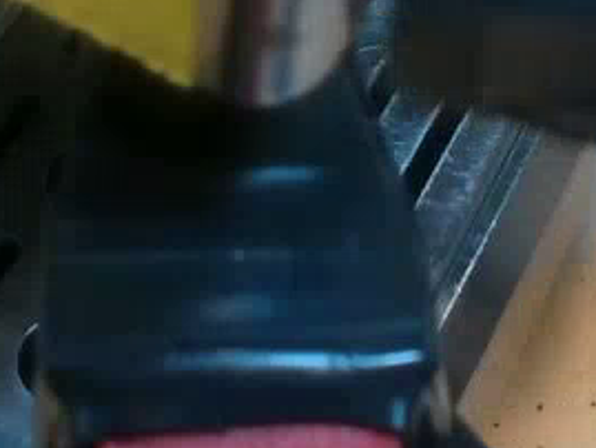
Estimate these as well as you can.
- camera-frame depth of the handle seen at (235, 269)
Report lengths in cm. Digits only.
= 9.1
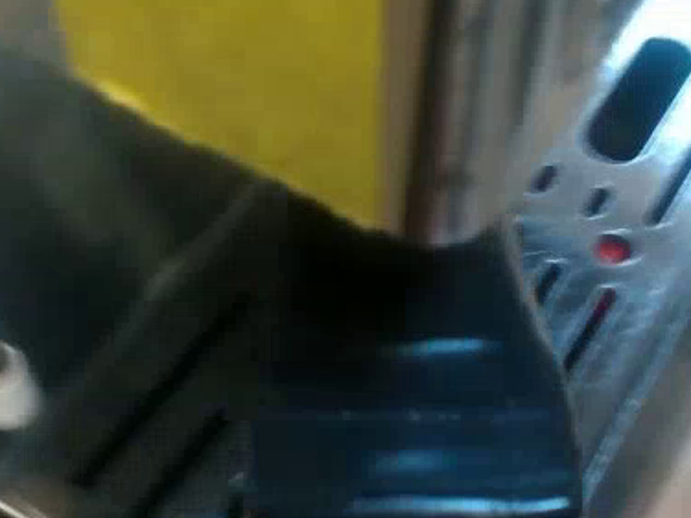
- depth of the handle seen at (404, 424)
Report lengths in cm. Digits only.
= 8.7
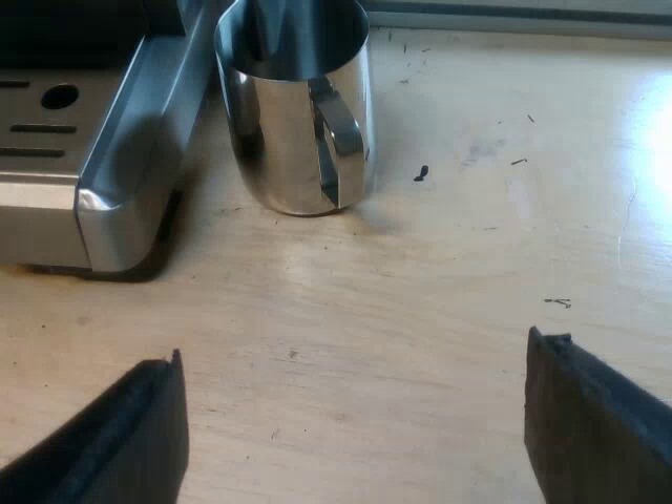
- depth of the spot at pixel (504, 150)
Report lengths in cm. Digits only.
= 36.8
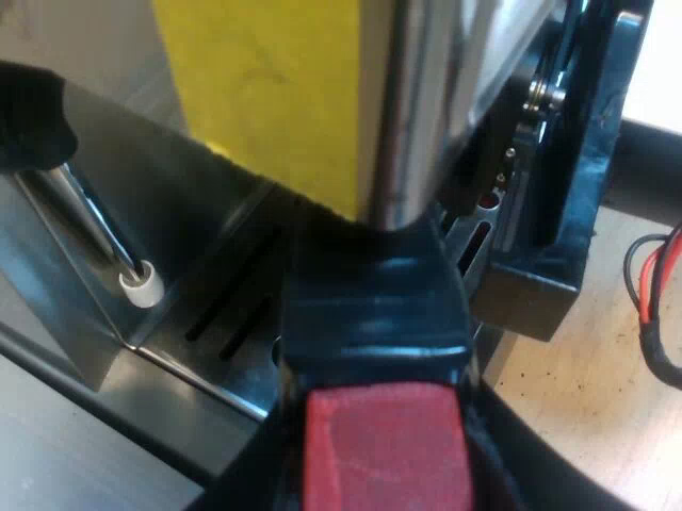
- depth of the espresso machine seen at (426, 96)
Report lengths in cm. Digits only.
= 6.6
